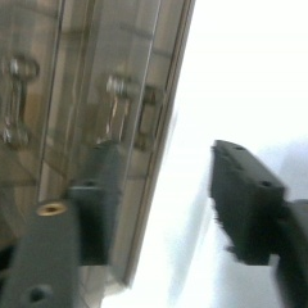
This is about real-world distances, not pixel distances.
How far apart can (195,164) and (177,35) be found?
7.2cm

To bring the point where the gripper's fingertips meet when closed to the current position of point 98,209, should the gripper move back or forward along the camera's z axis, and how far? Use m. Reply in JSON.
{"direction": "back", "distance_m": 0.038}

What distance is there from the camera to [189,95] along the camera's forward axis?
15.4cm

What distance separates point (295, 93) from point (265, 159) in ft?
0.10

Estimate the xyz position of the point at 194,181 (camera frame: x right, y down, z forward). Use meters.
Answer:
(0.022, 0.015, 0.152)

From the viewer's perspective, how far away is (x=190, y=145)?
154 mm

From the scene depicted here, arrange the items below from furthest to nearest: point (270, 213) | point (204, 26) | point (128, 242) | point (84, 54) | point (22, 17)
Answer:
point (128, 242) → point (204, 26) → point (84, 54) → point (22, 17) → point (270, 213)

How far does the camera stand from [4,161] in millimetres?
111

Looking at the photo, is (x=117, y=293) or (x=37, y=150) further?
(x=117, y=293)

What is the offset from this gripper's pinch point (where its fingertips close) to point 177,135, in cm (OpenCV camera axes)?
(1.0, -1.8, 4.6)

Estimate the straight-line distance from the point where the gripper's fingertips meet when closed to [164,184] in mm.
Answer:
54

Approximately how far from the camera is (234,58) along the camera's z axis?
13.5 cm

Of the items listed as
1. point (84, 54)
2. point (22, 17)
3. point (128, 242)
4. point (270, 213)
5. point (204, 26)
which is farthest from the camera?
point (128, 242)

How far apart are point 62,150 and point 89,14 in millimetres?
61

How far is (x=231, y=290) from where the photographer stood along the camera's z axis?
0.14 metres

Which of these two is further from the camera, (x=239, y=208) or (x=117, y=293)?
(x=117, y=293)

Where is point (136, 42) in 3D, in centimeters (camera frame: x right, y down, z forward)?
(-0.9, -5.5, 13.7)

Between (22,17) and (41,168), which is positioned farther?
(41,168)

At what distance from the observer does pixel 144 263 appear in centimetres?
18.0

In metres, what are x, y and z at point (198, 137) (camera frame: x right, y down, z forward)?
(0.023, -0.009, 0.150)

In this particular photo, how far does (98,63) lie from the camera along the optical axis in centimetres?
12.7

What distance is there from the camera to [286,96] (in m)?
0.12

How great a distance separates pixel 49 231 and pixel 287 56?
113 mm

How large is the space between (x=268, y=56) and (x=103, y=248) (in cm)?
10.5

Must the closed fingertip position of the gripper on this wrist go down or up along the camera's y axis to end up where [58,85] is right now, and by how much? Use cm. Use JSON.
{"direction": "up", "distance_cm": 3.7}

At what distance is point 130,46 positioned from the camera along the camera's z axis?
0.14 m

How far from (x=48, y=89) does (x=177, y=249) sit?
11.0cm
